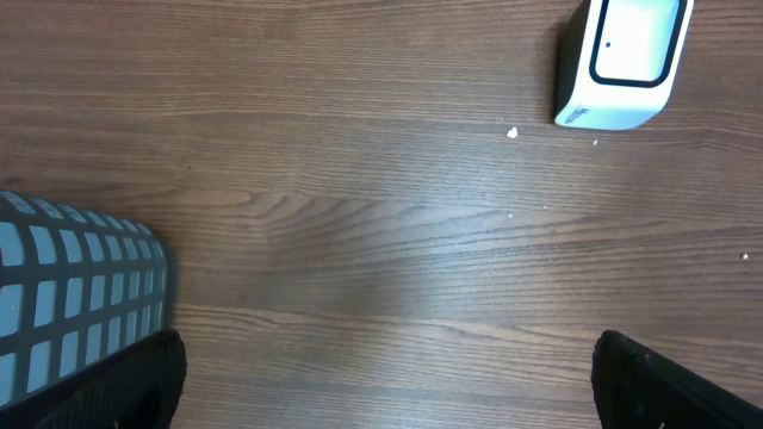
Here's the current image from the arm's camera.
> Lateral offset, tool tip to the grey basket @ [86, 262]? Measure in centimeters. Digits only. Positive means right.
-19.9
> In the approach direction, what's the distance between the fingertips and the grey basket @ [86, 262]? Measure in centimeters. Digits only.
14.5
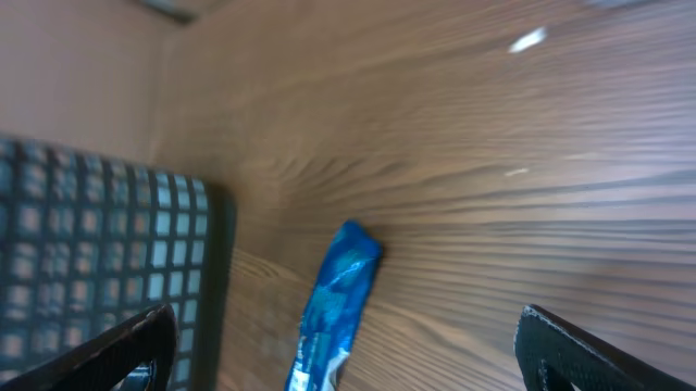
> Lateral offset, tool tip to the long blue packet @ [330, 324]? Measure in centimeters. Digits only. Use signs: + is right.
-1.4
> In the approach direction, what's the distance between the fingertips and the long blue packet @ [330, 324]? Measure in centimeters. Digits only.
15.8
